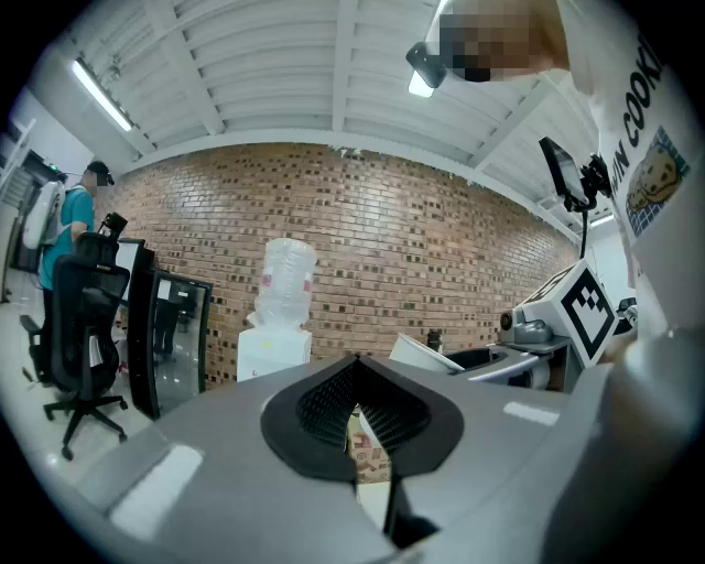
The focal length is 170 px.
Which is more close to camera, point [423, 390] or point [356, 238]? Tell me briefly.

Looks like point [423, 390].

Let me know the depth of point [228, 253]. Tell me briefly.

1.041m, roughly.

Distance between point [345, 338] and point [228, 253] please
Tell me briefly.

I'd say 1.038m.

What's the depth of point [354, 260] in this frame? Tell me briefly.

Approximately 1.146m.

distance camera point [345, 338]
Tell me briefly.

I'd estimate 1.058m.

